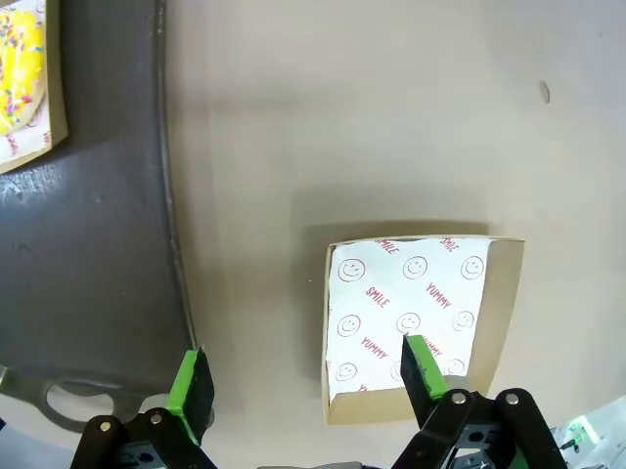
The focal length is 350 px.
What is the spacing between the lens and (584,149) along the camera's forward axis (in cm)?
21.5

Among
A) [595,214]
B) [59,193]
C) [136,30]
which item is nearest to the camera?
[136,30]

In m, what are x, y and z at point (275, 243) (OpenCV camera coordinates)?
(-0.024, 0.003, 0.229)

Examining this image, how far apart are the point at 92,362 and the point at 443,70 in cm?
34.9

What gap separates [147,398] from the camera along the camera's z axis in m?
0.260

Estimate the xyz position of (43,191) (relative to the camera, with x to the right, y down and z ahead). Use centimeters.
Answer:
(-19.7, -3.5, 20.5)

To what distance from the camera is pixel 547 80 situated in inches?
7.86

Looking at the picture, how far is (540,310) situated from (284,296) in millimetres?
216

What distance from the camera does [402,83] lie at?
0.201 meters

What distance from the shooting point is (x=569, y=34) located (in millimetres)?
187

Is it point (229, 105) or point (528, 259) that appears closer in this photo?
point (229, 105)

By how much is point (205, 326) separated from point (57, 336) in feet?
0.469

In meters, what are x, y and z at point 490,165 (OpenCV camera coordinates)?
(0.122, -0.050, 0.218)

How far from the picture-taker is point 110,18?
17.4 centimetres

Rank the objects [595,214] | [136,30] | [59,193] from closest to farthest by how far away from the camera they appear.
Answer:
[136,30] → [59,193] → [595,214]

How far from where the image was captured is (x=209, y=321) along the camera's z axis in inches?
9.59

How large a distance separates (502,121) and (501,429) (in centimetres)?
19.8

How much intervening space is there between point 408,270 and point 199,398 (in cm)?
16.9

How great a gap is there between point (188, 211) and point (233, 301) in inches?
2.72

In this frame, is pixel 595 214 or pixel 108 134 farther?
pixel 595 214

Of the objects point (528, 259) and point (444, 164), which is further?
point (528, 259)

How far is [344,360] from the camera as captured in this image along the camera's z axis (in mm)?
257

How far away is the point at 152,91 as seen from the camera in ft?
0.629
